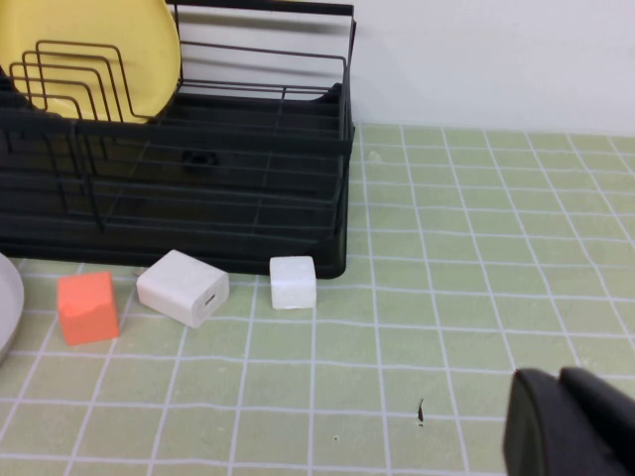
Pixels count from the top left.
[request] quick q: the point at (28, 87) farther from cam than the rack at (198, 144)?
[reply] yes
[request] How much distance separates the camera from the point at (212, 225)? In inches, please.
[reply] 20.5 inches
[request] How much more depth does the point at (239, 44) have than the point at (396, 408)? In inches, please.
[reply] 10.5 inches
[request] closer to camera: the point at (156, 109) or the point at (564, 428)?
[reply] the point at (564, 428)
